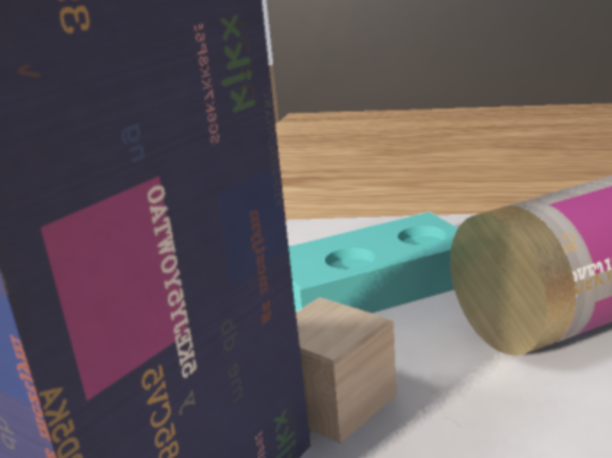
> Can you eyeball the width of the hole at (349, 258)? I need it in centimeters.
2.6 cm
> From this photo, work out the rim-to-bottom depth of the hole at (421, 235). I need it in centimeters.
0.6 cm
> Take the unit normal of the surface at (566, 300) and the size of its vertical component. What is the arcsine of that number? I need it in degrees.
5 deg
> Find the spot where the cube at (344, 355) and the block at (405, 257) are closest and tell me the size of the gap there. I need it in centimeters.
3.6 cm
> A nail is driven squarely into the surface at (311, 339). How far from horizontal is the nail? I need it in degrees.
90 deg
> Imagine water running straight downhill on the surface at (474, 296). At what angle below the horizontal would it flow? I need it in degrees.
90 deg
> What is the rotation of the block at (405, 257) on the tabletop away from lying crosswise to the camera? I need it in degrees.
22 deg
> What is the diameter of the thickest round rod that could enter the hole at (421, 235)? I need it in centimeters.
2.6 cm
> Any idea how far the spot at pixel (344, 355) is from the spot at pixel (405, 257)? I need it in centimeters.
11.6 cm
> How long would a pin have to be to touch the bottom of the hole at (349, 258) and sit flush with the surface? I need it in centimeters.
0.6 cm
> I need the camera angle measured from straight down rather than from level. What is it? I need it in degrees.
68 deg
